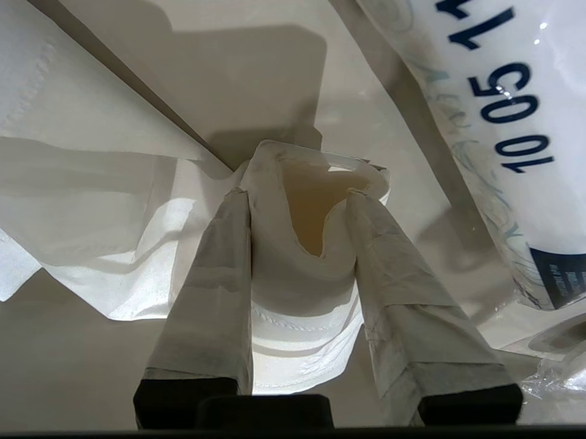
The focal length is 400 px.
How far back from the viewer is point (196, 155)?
13.9cm

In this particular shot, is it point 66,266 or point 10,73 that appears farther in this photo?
point 66,266

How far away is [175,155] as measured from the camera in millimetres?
136

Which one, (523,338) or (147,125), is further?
(523,338)

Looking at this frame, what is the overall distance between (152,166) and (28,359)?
0.274ft

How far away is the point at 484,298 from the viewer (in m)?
0.247

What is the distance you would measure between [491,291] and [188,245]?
7.13 inches

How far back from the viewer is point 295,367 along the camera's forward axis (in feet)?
0.540

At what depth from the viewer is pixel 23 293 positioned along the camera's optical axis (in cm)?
14.5

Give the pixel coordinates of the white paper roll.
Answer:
[298, 286]

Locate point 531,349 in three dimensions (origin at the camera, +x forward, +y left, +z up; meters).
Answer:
(0.315, -0.182, -0.100)

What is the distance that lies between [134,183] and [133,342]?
6.8 centimetres

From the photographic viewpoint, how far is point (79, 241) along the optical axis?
0.150m

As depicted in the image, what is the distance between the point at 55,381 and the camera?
0.136m

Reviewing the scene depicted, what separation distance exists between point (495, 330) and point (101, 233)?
0.863 ft

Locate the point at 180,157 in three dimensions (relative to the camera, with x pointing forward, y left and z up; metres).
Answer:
(0.137, 0.040, 0.022)

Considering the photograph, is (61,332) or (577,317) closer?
(61,332)

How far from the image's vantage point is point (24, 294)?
0.145m
